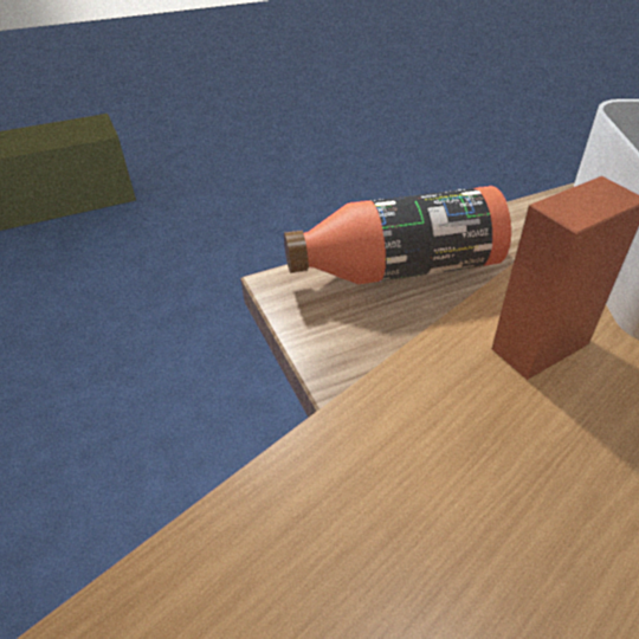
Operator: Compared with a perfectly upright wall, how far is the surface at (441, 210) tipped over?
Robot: 69°.
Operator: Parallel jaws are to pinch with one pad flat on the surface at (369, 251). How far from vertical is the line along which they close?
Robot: 66°.
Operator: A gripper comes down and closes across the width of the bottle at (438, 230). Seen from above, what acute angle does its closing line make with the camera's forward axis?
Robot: 12°.
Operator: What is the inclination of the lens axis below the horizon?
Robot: 43°.
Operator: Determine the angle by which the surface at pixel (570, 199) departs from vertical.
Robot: 90°.
